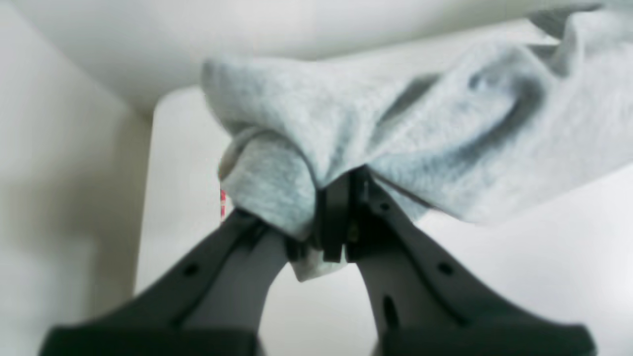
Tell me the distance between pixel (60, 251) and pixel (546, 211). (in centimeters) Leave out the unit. 77.3
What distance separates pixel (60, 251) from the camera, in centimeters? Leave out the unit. 45.3
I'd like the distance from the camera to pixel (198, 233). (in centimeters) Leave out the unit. 43.3
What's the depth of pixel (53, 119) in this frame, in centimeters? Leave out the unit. 47.0
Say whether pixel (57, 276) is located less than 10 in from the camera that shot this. No
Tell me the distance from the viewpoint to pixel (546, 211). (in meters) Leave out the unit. 0.376
